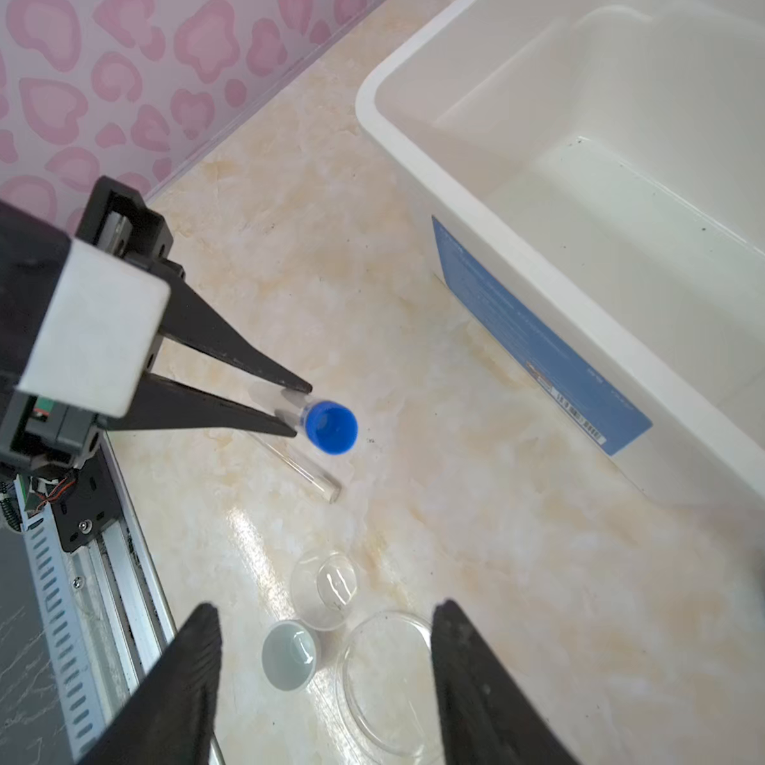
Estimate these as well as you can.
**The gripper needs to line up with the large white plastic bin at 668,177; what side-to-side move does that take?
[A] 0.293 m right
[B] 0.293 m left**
A

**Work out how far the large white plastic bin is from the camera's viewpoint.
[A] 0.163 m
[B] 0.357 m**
B

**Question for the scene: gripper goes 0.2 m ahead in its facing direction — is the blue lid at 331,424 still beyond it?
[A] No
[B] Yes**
A

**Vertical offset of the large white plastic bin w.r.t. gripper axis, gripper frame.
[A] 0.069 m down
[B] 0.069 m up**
B

